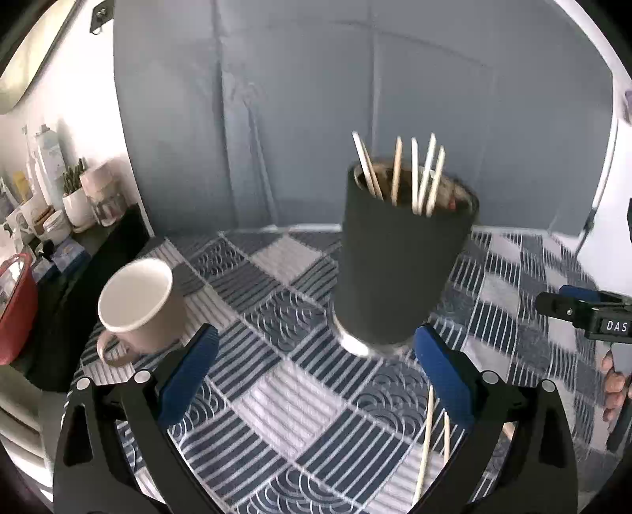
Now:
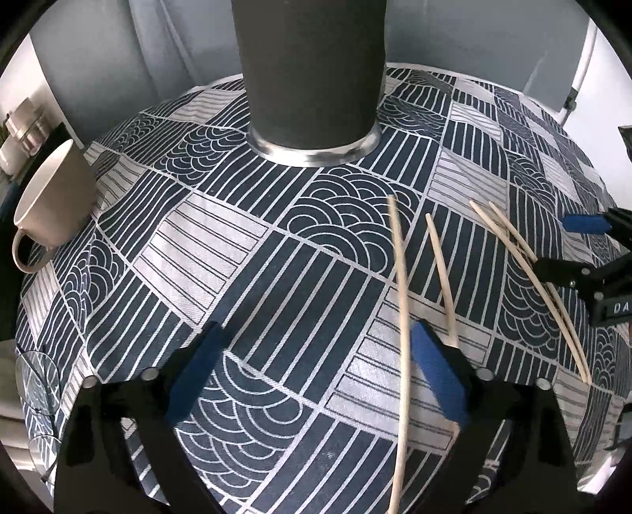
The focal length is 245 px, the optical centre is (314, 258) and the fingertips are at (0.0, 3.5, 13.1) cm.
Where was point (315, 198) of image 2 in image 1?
[376, 387]
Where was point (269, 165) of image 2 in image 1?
[345, 351]
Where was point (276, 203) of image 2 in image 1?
[351, 386]
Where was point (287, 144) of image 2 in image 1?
[359, 335]
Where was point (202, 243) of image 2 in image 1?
[296, 406]
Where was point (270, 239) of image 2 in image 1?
[345, 412]
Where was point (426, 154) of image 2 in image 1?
[455, 344]
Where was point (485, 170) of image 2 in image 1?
[495, 351]
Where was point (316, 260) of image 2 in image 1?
[372, 430]
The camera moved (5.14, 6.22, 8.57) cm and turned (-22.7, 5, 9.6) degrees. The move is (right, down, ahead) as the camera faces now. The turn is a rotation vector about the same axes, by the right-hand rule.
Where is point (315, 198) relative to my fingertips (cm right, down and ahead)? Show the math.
In image 1: (376, 387)
Lens distortion: too large to triangulate
Depth ≈ 15.6 cm
Right of the camera = (x - centre x) × depth / focal length = (315 - 314) × 15.6 / 245 = 0.1 cm
Down from the camera = (y - centre y) × depth / focal length = (198 - 258) × 15.6 / 245 = -3.8 cm
Offset = (right, down, depth) - fingertips = (0.1, -3.8, 15.6) - (0.0, 3.5, 13.1) = (0.1, -7.3, 2.5) cm
Between the fingers? no
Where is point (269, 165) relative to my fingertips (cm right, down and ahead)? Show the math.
In image 1: (345, 351)
Lens distortion: too large to triangulate
Depth ≈ 17.2 cm
Right of the camera ≈ -3.4 cm
Down from the camera ≈ -6.9 cm
Offset = (right, down, depth) - fingertips = (-3.4, -6.9, 17.2) - (0.0, 3.5, 13.1) = (-3.4, -10.4, 4.1) cm
Between the fingers? no
